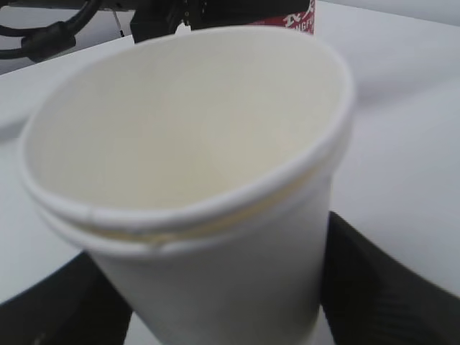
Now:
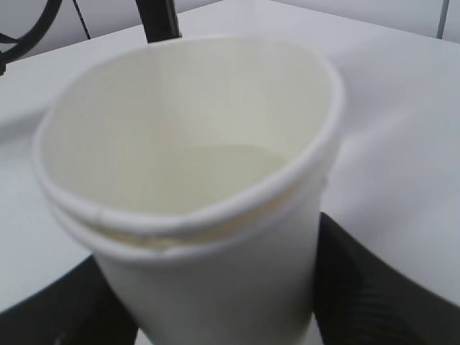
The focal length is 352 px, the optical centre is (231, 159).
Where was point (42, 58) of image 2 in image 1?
[78, 55]
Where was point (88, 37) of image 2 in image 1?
[121, 35]
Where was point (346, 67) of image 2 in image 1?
[367, 55]
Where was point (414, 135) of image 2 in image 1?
[430, 113]
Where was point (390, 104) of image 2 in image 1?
[408, 87]
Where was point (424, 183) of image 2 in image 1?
[437, 155]
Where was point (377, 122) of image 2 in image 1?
[395, 103]
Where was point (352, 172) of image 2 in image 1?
[368, 146]
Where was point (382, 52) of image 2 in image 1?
[403, 40]
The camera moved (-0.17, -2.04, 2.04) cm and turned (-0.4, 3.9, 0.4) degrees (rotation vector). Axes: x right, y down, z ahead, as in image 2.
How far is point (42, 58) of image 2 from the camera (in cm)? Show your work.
Same point in image 1: (78, 55)
Lens distortion: small
Without the rotation = (78, 55) rotated by (0.4, -3.9, -0.4) degrees = (47, 50)
Parallax in y = 50 - 58 = -8 px, too small to triangulate
Depth ≈ 60.4 cm
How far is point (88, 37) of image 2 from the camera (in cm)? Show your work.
Same point in image 1: (121, 35)
Lens distortion: small
Without the rotation = (121, 35) rotated by (0.4, -3.9, -0.4) degrees = (93, 30)
Parallax in y = 30 - 37 = -7 px, too small to triangulate
Depth ≈ 65.8 cm
